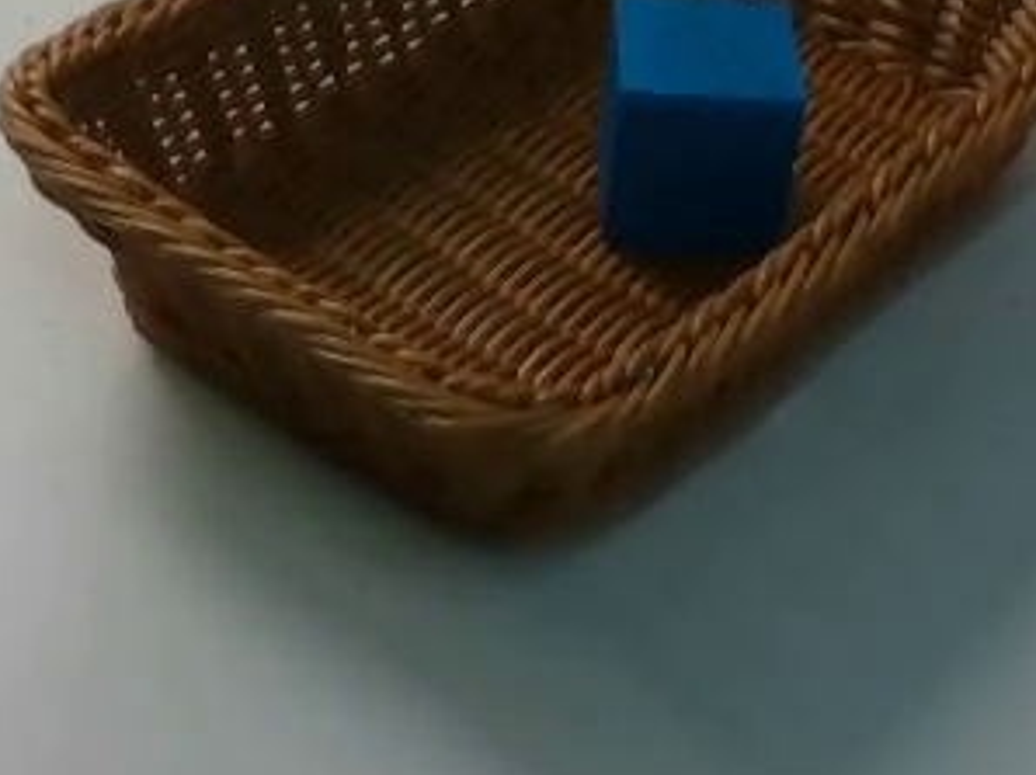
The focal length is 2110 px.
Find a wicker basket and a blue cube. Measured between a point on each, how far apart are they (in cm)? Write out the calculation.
Wicker basket: pixel (321, 140), depth ≈ 60.5 cm
Blue cube: pixel (700, 81), depth ≈ 55.4 cm
Difference across the image ≈ 10.4 cm
Depth difference = 60.5 − 55.4 = 5.1 cm
Distance = √(difference across the image² + depth difference²) = √(10.4² + 5.1²) = 11.6 cm
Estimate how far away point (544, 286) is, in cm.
57.7
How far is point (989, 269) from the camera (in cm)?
61.6
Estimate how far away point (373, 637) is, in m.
0.503
